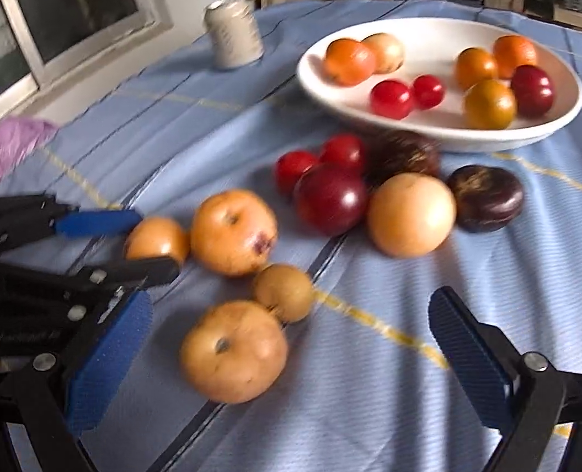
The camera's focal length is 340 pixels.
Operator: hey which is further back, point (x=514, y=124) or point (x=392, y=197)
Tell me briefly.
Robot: Seen from the camera, of point (x=514, y=124) and point (x=392, y=197) the further one is point (x=514, y=124).
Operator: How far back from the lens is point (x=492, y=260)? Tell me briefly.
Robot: The camera sees point (x=492, y=260) at a depth of 6.1 inches.
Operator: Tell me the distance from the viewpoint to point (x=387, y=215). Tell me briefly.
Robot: The range from the camera to point (x=387, y=215) is 6.3 inches.
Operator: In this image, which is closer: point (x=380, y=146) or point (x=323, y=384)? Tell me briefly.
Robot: Looking at point (x=380, y=146) and point (x=323, y=384), the camera sits closer to point (x=323, y=384).
